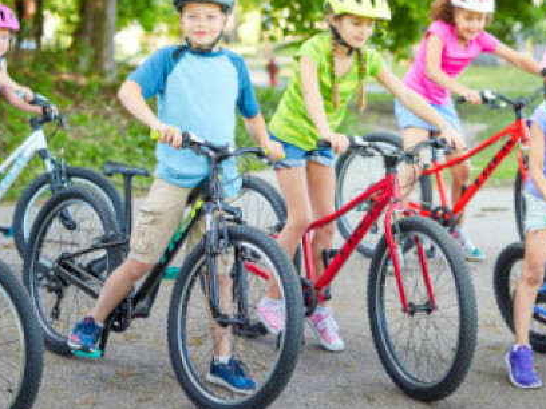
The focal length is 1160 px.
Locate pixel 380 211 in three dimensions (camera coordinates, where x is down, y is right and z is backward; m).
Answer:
(0.03, 0.51, -5.57)

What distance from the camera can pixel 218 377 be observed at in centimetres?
504

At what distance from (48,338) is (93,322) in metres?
0.60

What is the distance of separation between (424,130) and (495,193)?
4.69 meters

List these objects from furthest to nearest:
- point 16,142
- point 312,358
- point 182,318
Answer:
point 16,142 → point 312,358 → point 182,318

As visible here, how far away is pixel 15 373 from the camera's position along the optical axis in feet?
14.4

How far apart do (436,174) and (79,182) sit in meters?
2.28

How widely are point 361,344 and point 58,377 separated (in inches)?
65.8

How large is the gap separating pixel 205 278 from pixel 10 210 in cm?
563

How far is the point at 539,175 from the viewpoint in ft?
18.2

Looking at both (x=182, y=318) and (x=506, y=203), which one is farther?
(x=506, y=203)

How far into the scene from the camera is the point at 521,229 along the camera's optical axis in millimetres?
8425

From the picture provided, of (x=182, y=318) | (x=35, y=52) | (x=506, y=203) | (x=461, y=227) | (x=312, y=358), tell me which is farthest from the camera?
(x=35, y=52)

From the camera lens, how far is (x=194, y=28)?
5.05 metres

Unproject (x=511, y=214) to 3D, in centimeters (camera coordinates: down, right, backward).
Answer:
(8, 211, -1050)

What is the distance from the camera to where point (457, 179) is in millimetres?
7986

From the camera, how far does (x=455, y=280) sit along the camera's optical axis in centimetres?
504

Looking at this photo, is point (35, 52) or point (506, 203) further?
point (35, 52)

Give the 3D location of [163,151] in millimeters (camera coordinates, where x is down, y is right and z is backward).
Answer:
(-235, -487, -5161)

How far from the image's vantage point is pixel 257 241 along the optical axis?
15.6ft

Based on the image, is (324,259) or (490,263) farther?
(490,263)

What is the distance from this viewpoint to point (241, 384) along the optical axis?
4.99 metres

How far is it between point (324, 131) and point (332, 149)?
215 mm
